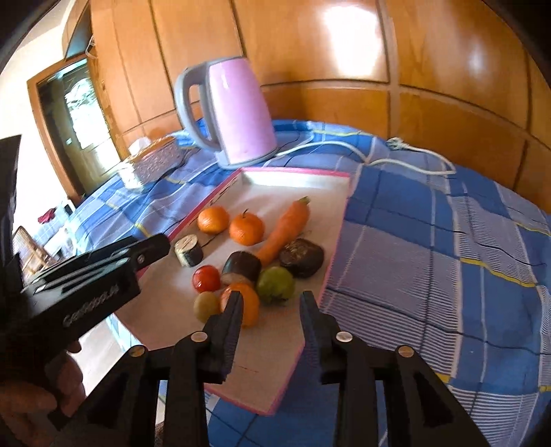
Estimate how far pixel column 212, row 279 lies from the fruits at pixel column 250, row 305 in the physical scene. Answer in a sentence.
They're about 0.052 metres apart.
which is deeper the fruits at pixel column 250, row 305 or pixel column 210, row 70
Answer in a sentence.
I think pixel column 210, row 70.
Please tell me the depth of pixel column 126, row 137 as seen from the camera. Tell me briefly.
About 1.002 metres.
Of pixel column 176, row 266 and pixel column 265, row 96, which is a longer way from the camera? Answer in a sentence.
Pixel column 265, row 96 is the farther one.
